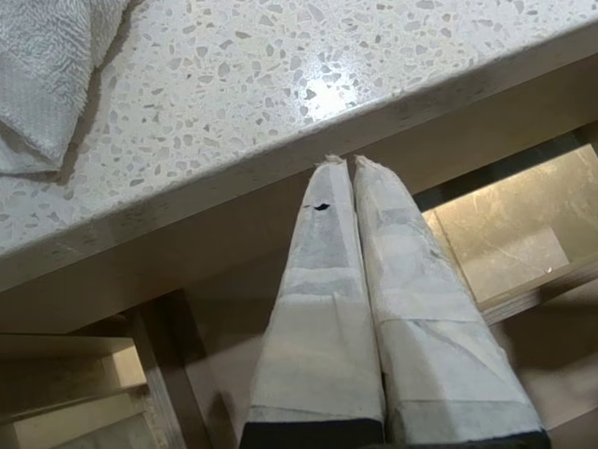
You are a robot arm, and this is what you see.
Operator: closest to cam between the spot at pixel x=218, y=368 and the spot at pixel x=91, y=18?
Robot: the spot at pixel x=91, y=18
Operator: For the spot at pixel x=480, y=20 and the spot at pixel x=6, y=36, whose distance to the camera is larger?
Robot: the spot at pixel x=480, y=20
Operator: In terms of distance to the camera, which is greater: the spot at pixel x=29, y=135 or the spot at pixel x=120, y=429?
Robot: the spot at pixel x=120, y=429
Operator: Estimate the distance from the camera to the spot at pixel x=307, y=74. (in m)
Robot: ~0.192 metres
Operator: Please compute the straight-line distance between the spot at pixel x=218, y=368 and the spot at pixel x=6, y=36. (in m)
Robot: ~0.624 metres
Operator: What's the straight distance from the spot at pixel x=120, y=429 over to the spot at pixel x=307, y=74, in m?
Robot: ~0.757 metres
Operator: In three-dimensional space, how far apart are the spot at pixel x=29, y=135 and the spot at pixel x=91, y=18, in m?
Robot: ~0.042 metres
